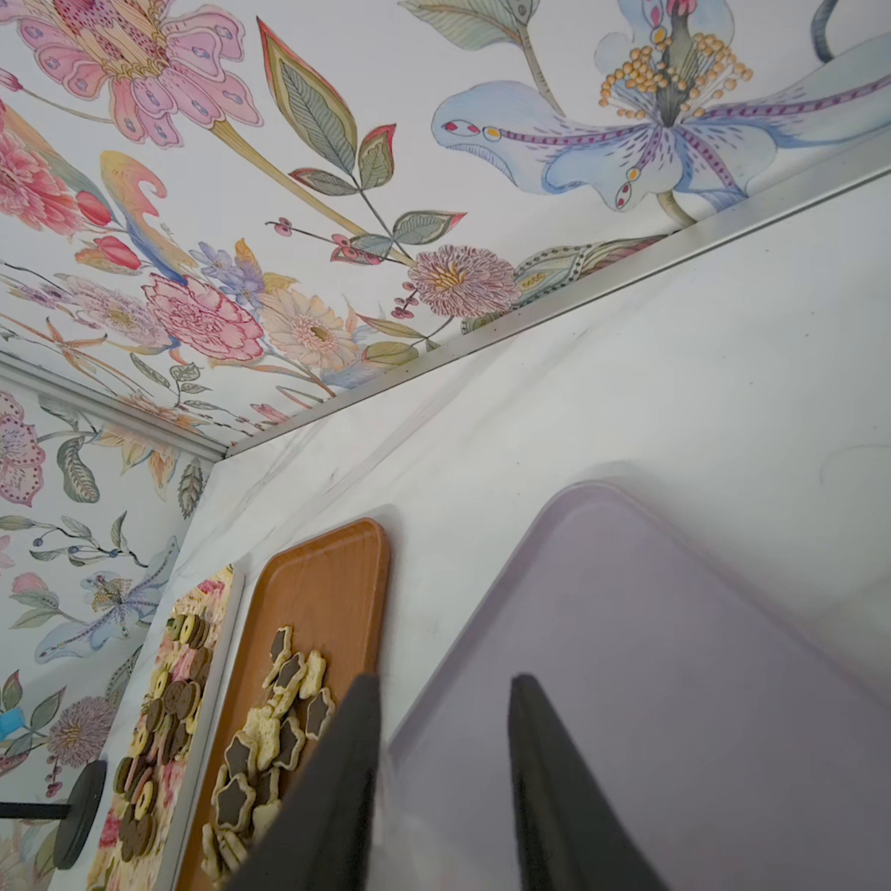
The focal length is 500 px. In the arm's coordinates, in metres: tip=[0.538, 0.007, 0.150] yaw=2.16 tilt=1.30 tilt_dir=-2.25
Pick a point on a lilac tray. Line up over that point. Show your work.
Lilac tray: at (768, 781)
Spot straight below the gripper: (733, 784)
Gap right in the image ~ 0.011 m
Gap up in the image ~ 0.000 m
Image right, in the arm's axes = (cos(yaw), sin(yaw)) = (cos(2.16), sin(2.16)) = (-0.556, 0.831)
Image up, in the arm's axes = (-sin(yaw), cos(yaw)) = (-0.831, -0.556)
Move = gap right * image right + gap up * image up = 0.011 * (-0.556, 0.831) + 0.000 * (-0.831, -0.556) = (-0.006, 0.009) m
Target = tip + move = (0.538, 0.007) + (-0.006, 0.009) = (0.532, 0.016) m
Length of the move = sqrt((-0.006)**2 + 0.009**2) = 0.011 m
Lined up before the move (within 0.02 m)? 0.011 < 0.02, so yes
